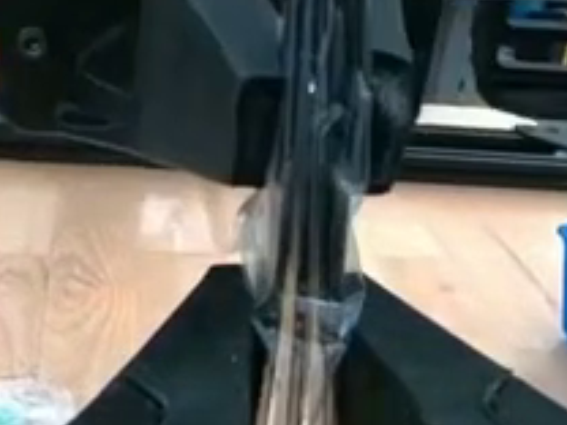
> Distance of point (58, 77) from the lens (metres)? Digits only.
0.14
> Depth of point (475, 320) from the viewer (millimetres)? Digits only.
473
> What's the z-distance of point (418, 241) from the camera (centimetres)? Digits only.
55
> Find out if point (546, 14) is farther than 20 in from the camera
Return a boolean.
false
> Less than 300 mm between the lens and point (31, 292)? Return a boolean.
false
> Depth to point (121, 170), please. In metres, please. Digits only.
0.58
